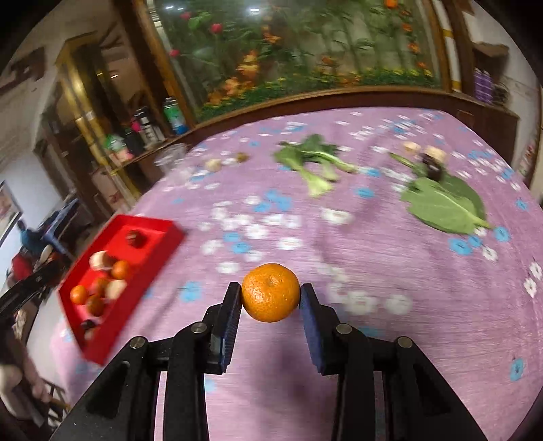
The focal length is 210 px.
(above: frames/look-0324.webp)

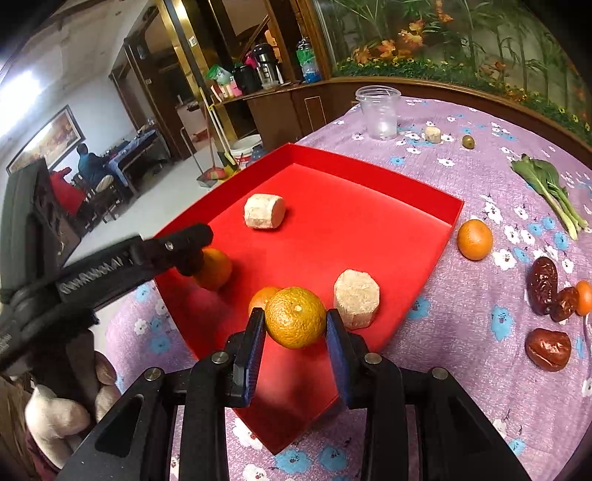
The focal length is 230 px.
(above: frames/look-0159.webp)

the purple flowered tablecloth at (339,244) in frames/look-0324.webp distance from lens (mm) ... 192
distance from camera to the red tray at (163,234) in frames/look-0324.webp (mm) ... 256
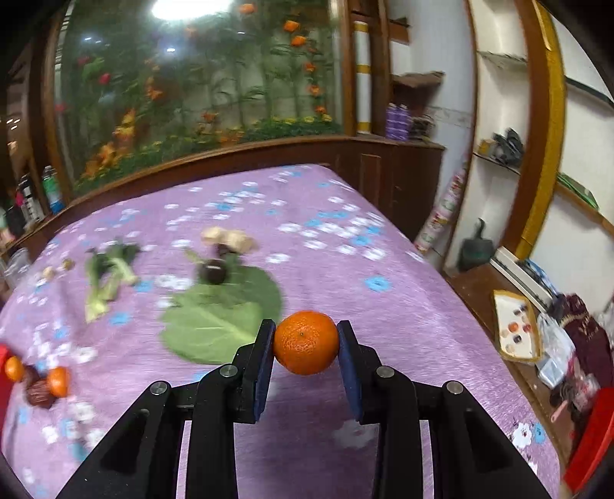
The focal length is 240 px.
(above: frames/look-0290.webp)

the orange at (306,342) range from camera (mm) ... 100
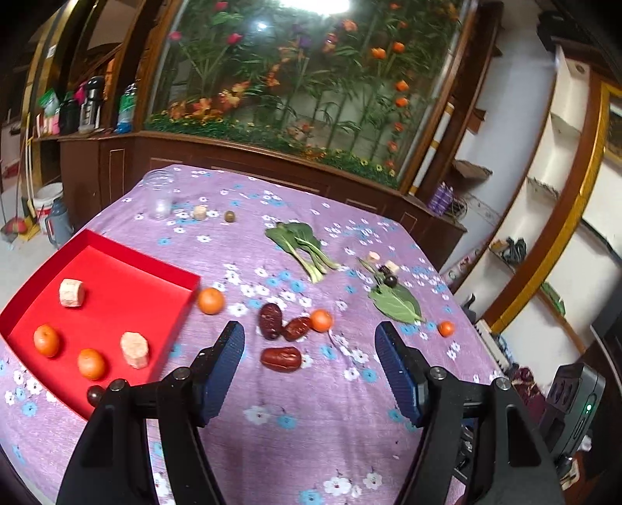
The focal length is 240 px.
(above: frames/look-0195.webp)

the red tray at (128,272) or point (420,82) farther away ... point (420,82)
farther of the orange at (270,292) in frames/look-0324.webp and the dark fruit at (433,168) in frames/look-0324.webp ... dark fruit
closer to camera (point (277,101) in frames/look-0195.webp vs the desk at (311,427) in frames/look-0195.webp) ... desk at (311,427) in frames/look-0195.webp
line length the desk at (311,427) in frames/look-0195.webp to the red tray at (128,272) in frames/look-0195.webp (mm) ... 320
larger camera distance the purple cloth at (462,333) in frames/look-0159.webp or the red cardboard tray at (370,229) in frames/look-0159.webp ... red cardboard tray
